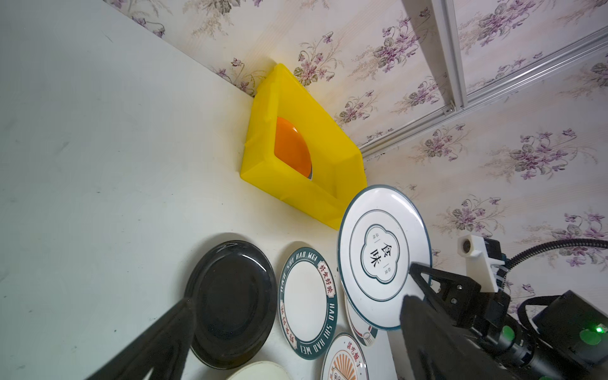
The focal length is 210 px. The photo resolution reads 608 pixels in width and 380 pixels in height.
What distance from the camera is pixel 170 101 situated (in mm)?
337

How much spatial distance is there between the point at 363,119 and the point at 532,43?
0.430m

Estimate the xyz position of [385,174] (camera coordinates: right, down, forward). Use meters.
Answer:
(0.328, -0.044, 0.821)

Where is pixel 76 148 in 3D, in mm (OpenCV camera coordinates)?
(-246, -40, 234)

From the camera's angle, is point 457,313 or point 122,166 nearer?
point 122,166

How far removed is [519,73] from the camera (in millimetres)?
590

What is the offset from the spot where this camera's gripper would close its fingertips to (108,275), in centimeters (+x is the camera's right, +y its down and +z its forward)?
(-19.9, 3.5, 12.8)

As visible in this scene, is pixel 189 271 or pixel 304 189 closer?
pixel 189 271

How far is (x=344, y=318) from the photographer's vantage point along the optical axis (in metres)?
0.503

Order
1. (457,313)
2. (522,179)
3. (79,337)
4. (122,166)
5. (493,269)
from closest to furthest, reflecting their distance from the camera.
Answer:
(79,337)
(122,166)
(457,313)
(493,269)
(522,179)

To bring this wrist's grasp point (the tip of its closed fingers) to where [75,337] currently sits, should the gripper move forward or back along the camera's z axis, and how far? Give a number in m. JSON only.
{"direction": "forward", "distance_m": 0.099}

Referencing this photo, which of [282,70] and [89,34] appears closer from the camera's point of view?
[89,34]

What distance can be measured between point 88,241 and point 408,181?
818 millimetres

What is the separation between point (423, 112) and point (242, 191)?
0.669m

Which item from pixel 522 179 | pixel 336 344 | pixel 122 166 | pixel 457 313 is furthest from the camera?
pixel 522 179

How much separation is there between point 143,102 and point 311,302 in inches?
16.86

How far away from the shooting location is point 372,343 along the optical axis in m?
0.534

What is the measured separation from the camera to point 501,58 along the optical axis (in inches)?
22.15

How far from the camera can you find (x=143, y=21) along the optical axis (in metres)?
0.357

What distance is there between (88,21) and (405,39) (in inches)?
22.69

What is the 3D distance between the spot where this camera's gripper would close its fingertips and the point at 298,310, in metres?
0.343

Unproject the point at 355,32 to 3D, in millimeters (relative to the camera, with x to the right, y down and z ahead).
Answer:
(119, -313, 462)

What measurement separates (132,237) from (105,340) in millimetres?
94

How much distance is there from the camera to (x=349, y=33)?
0.462m

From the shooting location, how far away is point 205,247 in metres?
0.307

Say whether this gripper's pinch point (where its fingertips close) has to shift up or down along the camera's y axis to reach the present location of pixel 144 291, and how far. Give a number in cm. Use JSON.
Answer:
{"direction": "down", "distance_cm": 5.9}

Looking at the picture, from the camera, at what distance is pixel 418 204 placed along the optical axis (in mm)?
732
